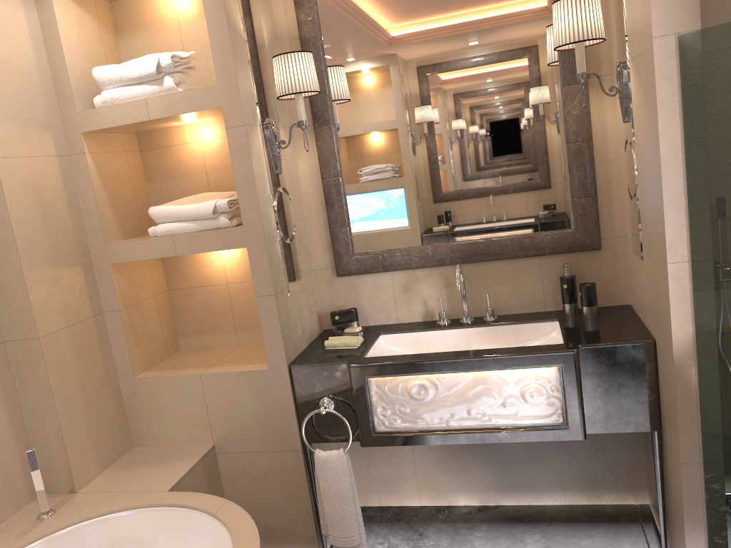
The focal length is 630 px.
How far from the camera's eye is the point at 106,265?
256cm

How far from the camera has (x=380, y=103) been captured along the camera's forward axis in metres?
2.65

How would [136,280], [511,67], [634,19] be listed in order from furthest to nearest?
[136,280]
[511,67]
[634,19]

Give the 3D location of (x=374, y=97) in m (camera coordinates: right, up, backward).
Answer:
(0.04, 0.74, -2.66)

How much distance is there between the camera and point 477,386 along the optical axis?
2283 millimetres

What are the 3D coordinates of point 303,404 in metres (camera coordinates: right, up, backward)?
(-0.24, -0.51, -2.48)

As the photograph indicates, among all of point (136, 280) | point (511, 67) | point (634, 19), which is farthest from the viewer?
point (136, 280)

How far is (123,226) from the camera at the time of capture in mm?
2670

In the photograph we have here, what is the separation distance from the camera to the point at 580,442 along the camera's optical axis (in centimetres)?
269

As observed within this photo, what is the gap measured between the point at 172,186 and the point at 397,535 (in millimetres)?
1818

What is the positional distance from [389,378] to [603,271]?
101cm

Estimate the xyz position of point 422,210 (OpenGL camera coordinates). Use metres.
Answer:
(0.24, 0.27, -2.70)

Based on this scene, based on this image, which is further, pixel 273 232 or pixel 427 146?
pixel 427 146

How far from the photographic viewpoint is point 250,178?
2345mm

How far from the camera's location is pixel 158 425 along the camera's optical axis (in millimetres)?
2657

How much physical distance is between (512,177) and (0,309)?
2.01 metres

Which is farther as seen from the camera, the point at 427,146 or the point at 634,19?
the point at 427,146

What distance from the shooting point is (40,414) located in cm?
232

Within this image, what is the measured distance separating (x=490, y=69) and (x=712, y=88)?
7.61 ft

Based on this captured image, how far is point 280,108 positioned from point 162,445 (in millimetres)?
1512

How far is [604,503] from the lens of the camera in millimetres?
2715

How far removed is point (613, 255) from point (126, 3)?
7.58 ft
